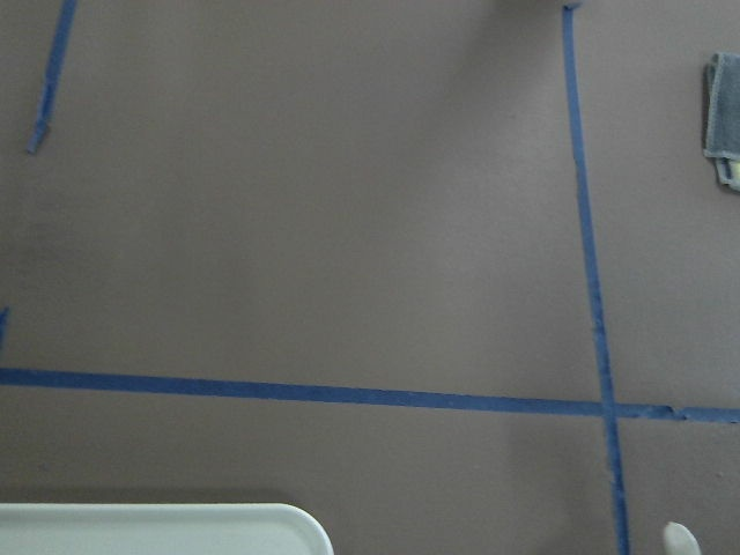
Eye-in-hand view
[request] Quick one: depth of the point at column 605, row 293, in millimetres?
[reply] about 402 mm
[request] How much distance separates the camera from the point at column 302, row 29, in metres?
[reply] about 0.425 m
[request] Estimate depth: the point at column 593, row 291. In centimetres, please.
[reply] about 40.1 cm
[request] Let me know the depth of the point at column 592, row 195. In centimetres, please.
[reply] about 42.4 cm
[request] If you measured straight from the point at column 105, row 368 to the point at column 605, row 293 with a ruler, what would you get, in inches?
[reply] about 13.7 in
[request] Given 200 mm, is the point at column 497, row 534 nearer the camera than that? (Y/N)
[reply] N
